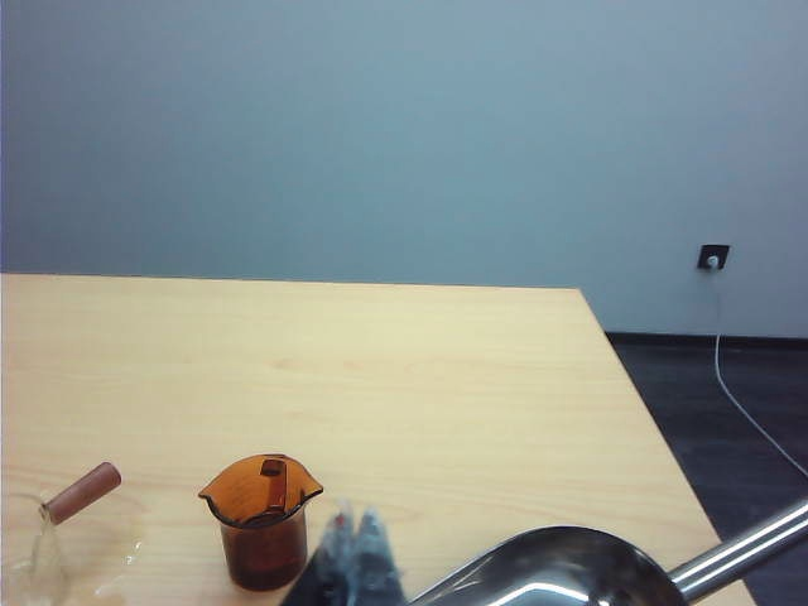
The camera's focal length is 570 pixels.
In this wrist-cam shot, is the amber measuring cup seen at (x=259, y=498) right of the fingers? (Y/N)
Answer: N
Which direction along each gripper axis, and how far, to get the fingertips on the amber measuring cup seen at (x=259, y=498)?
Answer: left: 95 mm, down: 227 mm and forward: 192 mm
